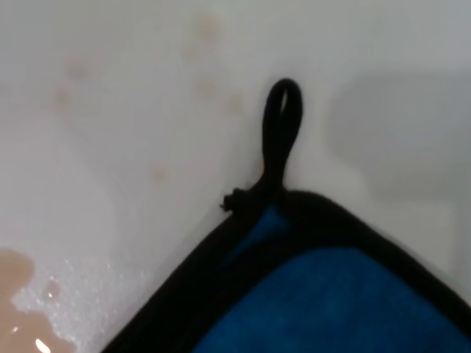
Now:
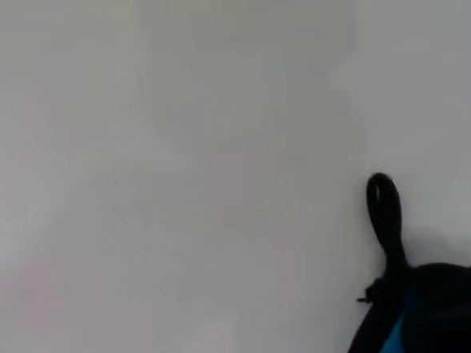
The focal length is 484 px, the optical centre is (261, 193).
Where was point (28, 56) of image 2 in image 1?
out of view
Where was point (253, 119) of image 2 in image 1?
out of view
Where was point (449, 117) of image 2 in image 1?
out of view
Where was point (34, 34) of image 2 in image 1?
out of view
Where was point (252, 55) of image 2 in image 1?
out of view
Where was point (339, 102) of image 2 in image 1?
out of view
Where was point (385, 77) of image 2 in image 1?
out of view
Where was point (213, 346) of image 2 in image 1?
out of view
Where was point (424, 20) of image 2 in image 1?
out of view
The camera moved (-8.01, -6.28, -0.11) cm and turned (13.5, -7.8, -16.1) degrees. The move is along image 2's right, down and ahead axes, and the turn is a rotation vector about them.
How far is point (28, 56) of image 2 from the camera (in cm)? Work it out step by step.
Match in image 1: out of view, so can't triangulate
Estimated depth ≈ 23.9 cm
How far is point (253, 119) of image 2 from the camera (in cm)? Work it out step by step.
Match in image 1: out of view, so can't triangulate
Estimated depth ≈ 22.4 cm
